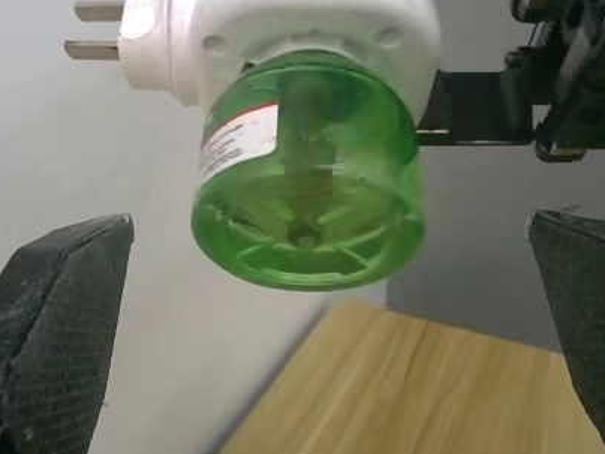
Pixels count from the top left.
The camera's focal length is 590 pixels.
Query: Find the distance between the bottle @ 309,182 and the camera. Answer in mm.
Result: 95 millimeters
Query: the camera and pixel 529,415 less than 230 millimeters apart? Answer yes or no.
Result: no
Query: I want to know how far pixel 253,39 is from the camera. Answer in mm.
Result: 107 millimeters
